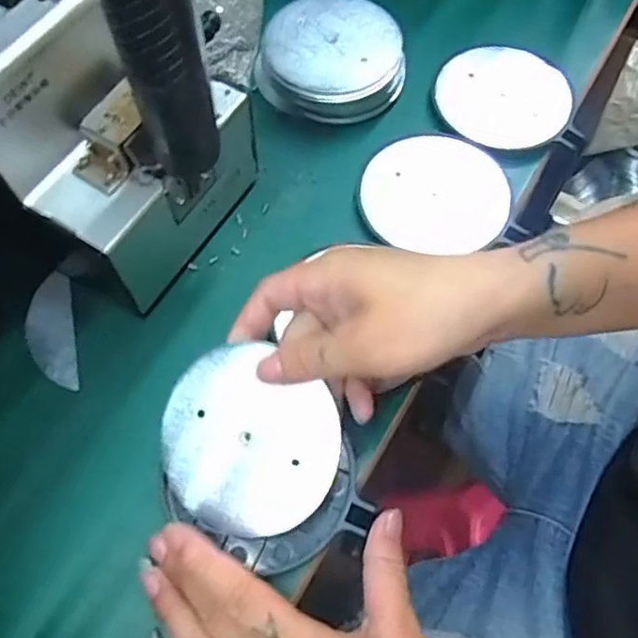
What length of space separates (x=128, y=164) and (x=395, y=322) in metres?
0.160

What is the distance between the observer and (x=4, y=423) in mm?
339

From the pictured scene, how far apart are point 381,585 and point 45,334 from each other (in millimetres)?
232

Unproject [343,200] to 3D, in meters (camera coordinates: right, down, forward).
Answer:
(0.016, -0.080, 0.406)

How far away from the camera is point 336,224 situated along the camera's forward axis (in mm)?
396

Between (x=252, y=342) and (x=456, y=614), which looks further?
(x=456, y=614)

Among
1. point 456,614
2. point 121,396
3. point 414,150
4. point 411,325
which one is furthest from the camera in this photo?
point 456,614

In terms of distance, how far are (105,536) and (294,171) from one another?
25.3cm

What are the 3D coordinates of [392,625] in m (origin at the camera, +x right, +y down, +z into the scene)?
(0.033, 0.140, 0.286)

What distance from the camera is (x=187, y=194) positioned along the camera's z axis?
0.332 meters

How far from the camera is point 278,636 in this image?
0.263 meters

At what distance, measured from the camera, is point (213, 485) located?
0.313 meters

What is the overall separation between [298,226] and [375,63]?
0.127 metres

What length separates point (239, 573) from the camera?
275 mm

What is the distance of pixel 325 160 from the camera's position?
1.367 ft

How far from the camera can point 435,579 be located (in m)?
0.499

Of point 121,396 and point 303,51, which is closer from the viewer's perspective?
point 121,396

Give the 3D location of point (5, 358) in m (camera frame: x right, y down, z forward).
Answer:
(-0.181, 0.022, 0.352)

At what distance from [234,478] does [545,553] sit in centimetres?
26.0

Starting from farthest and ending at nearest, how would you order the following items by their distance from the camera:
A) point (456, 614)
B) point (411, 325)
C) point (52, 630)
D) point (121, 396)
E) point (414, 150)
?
point (456, 614)
point (414, 150)
point (121, 396)
point (52, 630)
point (411, 325)

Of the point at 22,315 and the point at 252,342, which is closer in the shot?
the point at 252,342

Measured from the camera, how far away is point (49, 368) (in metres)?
0.352

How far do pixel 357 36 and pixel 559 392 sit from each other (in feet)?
1.040
